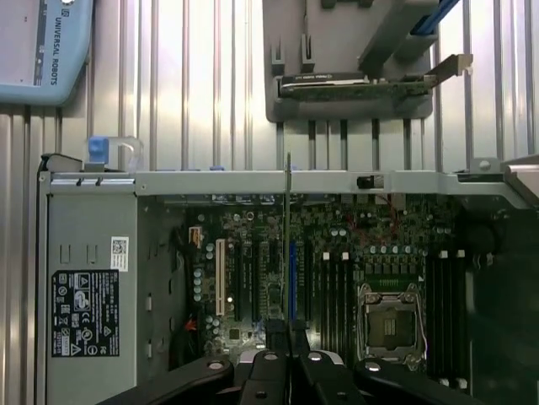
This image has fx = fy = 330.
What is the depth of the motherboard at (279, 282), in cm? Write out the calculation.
Actual size ~ 27.8 cm
Opposite edges: (193, 282), (429, 282)
Size in the image = 429 - 193 = 236 px
Distance from the camera = focal length * actual size / size in the image = 330 * 27.8 / 236 = 38.9 cm
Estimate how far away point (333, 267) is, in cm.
39.0
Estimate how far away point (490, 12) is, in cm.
42.2
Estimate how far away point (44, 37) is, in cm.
38.5
